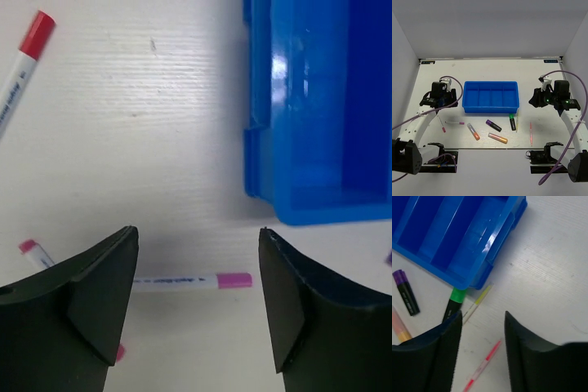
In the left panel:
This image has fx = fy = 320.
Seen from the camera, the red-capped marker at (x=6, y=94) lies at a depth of 22.7 centimeters.
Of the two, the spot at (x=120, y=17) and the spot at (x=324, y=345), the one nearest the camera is the spot at (x=324, y=345).
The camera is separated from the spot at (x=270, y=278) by 11.1 centimeters.
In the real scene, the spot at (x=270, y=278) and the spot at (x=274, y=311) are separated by 1.1 centimeters, point to point.
